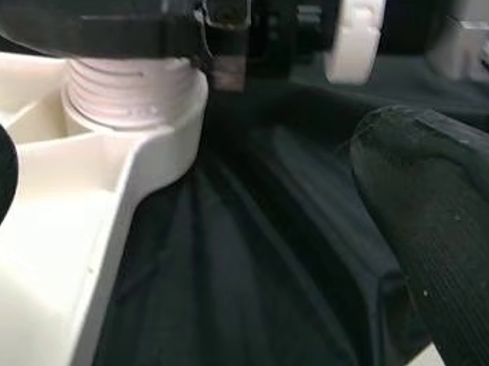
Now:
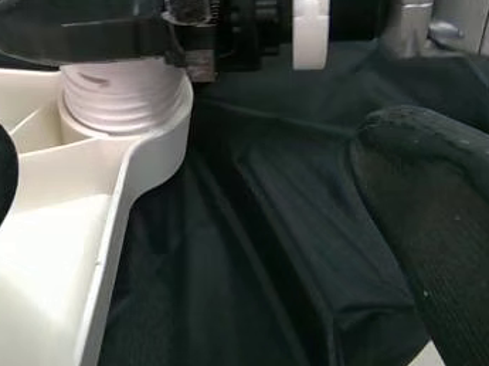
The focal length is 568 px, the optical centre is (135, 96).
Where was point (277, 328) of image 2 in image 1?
[315, 290]
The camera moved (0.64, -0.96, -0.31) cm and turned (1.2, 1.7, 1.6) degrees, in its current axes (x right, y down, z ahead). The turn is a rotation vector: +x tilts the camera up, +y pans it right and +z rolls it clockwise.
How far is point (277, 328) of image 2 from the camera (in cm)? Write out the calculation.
Match in image 1: (315, 290)
Lens distortion: small
With the camera's turn undone = (315, 290) rotated by (-1.2, -1.7, -1.6) degrees = (303, 297)
Disparity in y = 297 − 328 = -31 px
Pixels from centre = 297 − 96 = 201 px
Depth = (focal length × move down − pixels from centre × move ahead) ÷ disparity = (568 × (-0.96) − 201 × (-0.31)) ÷ (-31) = (-545.28 − (-62.31)) ÷ (-31) = -482.97 ÷ (-31) = 15.6 cm
